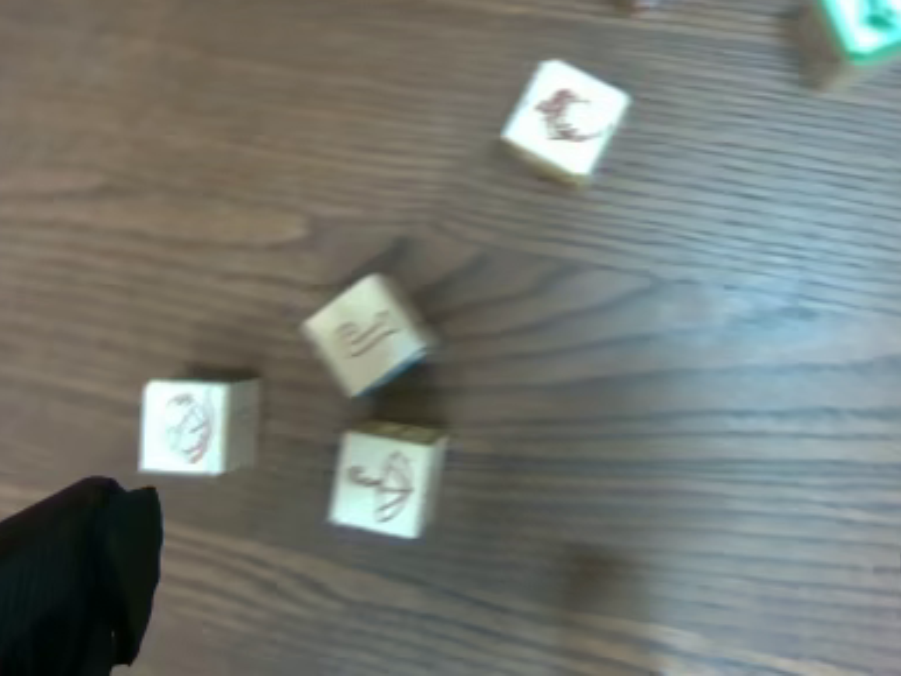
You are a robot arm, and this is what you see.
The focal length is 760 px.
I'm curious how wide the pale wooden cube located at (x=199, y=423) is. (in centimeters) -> ~3.8 centimeters
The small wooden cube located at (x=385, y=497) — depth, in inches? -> ~9.6 inches
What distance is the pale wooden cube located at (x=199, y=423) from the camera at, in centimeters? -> ~25.3 centimeters
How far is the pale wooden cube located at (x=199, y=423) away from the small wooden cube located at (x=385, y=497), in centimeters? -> ~6.8 centimeters
